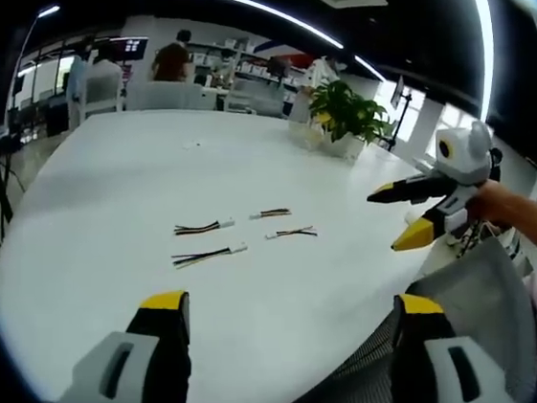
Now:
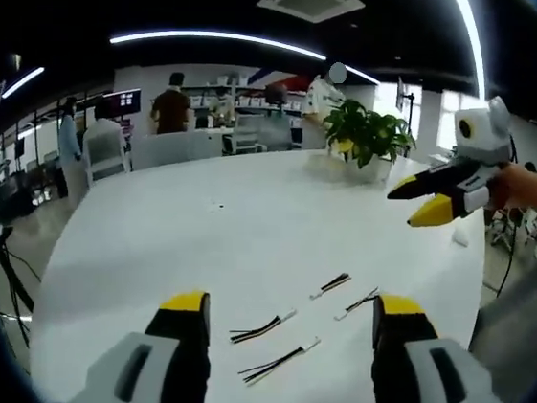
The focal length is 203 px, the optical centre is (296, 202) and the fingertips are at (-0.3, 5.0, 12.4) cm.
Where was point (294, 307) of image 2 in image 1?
[233, 218]
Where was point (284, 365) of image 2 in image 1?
[212, 258]
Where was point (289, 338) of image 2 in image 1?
[222, 240]
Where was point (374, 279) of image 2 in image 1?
[312, 219]
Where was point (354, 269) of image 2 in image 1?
[296, 208]
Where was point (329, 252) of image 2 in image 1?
[279, 192]
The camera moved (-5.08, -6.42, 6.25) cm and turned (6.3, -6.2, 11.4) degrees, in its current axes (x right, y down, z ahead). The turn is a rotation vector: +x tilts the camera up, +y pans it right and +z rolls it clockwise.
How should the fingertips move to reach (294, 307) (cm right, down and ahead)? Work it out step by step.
Match in image 1: (233, 218)
Lens distortion: too large to triangulate
Estimated depth ≈ 24.9 cm
Right of the camera ≈ -0.2 cm
Down from the camera ≈ 14.1 cm
Offset = (right, down, depth) - fingertips = (-0.2, 14.1, 24.9) - (-0.3, 5.0, 12.4) = (0.1, 9.1, 12.5) cm
If I closed now, would that point be between the fingertips? no
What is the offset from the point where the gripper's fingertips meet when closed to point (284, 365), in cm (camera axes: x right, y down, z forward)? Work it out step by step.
Match in image 1: (212, 258)
Lens distortion: too large to triangulate
Estimated depth ≈ 16.8 cm
Right of the camera ≈ -1.3 cm
Down from the camera ≈ 17.7 cm
Offset = (right, down, depth) - fingertips = (-1.3, 17.7, 16.8) - (-0.3, 5.0, 12.4) = (-1.0, 12.7, 4.4) cm
If I closed now, would that point be between the fingertips? no
